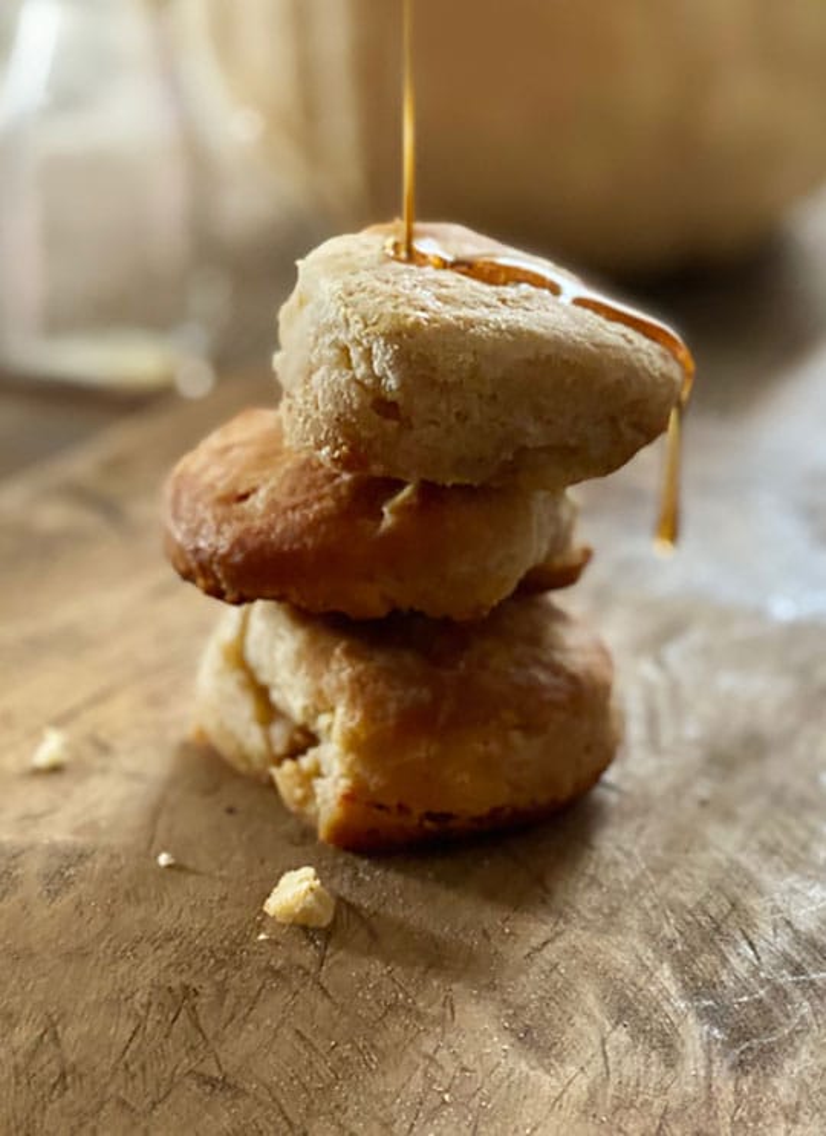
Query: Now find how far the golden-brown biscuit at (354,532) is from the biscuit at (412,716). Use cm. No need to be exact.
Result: Close to 3 cm.
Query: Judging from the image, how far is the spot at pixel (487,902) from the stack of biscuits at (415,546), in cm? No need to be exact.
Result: approx 5 cm
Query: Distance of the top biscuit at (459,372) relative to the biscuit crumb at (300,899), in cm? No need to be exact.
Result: approx 8 cm
